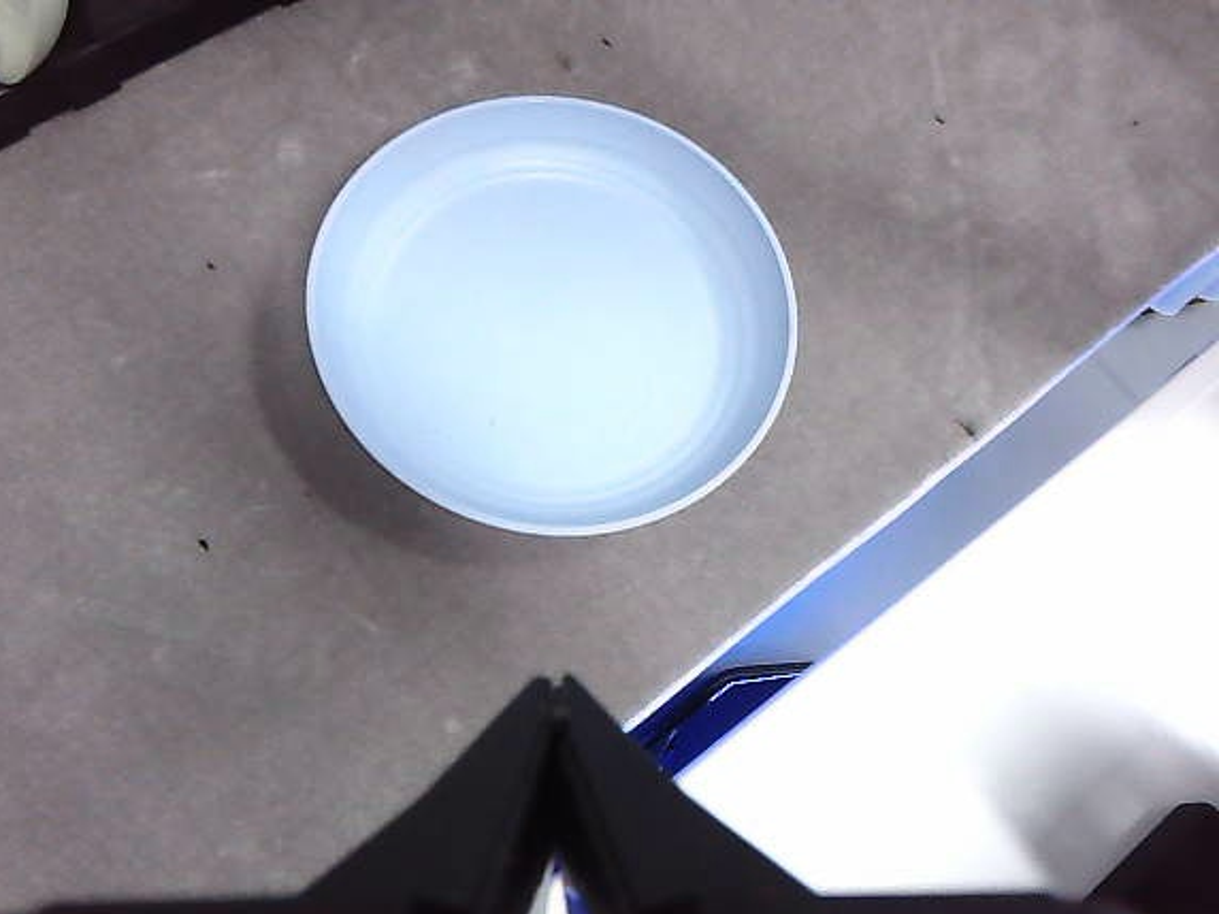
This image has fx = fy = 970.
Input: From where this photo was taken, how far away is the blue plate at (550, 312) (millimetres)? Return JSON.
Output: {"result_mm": 415}
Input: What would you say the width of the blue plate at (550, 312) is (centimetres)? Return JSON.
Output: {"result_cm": 20.0}
